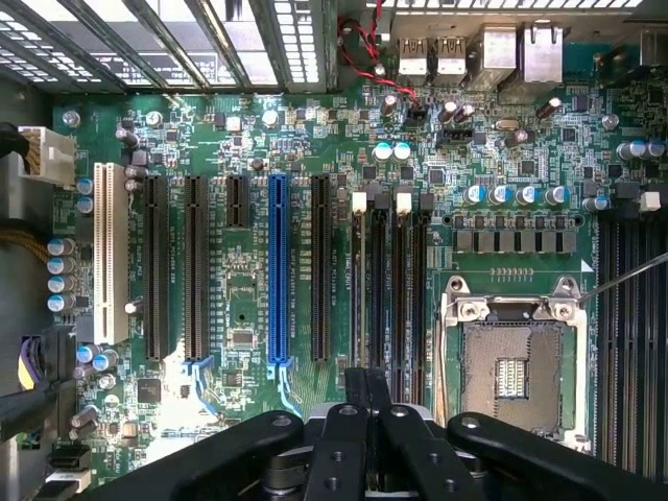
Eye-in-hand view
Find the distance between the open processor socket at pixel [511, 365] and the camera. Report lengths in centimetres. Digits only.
20.4
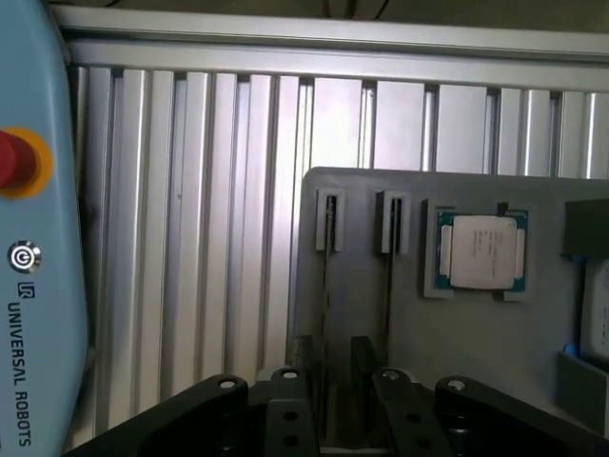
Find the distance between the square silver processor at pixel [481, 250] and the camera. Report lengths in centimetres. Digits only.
21.4
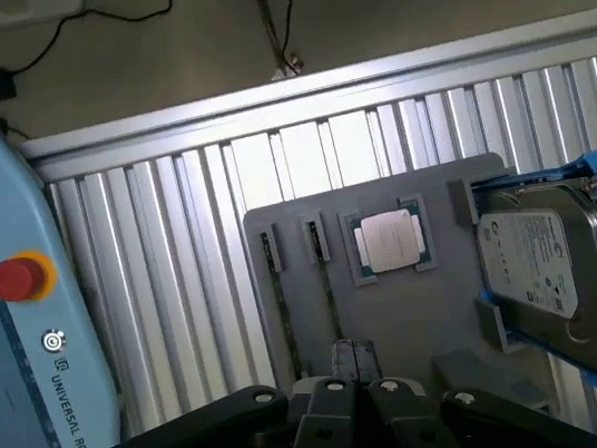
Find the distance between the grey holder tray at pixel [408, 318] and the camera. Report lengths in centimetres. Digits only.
33.7
